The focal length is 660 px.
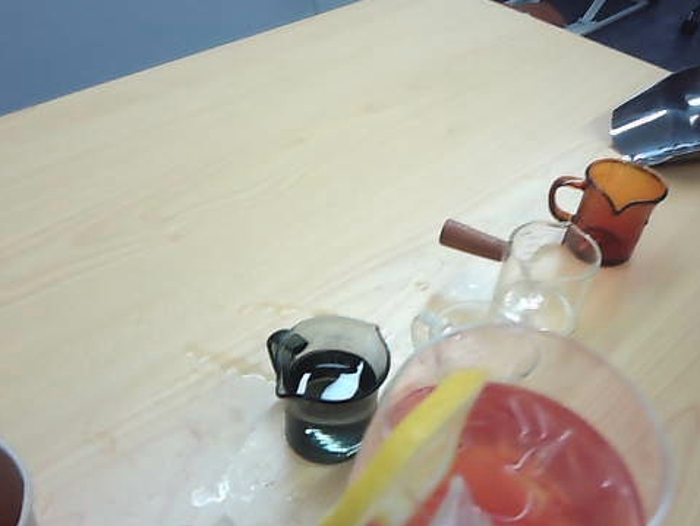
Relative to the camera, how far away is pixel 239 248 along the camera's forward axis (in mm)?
494

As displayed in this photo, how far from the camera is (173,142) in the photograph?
591mm

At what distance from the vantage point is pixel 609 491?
164 mm

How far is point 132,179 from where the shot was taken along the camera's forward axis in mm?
548

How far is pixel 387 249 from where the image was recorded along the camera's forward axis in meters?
0.503

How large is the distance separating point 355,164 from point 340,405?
0.300 m

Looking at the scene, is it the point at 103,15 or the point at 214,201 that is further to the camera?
the point at 103,15

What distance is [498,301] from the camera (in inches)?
18.37

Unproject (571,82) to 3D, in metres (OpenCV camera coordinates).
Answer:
(0.246, -0.200, 0.738)

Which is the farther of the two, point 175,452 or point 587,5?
point 587,5

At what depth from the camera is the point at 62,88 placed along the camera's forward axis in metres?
1.806

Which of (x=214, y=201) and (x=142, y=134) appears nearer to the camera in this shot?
(x=214, y=201)

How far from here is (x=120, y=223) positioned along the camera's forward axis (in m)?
0.506

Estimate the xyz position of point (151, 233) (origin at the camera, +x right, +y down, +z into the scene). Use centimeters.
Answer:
(-14.5, -2.1, 49.9)

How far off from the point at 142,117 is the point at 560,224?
38.1 centimetres

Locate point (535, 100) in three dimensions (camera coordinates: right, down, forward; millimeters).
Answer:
(195, -171, 701)

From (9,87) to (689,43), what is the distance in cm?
260.9

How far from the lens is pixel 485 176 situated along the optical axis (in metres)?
0.587

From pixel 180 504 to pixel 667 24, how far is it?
3275 mm

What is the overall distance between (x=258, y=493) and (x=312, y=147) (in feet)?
1.116

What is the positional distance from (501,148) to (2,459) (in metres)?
0.492

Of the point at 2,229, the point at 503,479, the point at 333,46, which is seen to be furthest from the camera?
the point at 333,46

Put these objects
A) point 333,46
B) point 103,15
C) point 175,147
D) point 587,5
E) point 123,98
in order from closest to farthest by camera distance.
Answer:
point 175,147, point 123,98, point 333,46, point 103,15, point 587,5
